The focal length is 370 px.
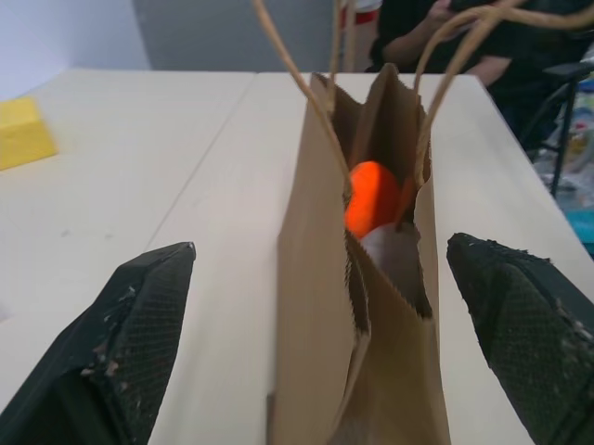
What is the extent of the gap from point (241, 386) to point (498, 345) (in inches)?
7.76

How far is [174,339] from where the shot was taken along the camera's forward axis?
0.084m

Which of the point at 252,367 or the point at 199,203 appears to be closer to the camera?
the point at 252,367

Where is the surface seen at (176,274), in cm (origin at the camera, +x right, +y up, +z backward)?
(-2.8, -1.2, -8.7)

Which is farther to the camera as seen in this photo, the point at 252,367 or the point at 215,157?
the point at 215,157

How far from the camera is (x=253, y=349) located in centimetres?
26.0

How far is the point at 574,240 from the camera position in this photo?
0.340 meters

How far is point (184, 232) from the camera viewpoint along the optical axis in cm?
35.6

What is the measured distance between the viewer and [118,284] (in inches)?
2.77

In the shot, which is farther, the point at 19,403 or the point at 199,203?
the point at 199,203

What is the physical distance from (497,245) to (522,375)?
30 mm

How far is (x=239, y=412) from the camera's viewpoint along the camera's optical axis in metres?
0.226

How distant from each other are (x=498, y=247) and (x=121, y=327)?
82mm

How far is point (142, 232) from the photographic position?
14.29 inches

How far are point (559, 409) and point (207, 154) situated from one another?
17.95 inches

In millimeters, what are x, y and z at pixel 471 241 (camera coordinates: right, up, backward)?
(45, -4, -92)

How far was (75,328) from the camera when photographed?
0.062 meters
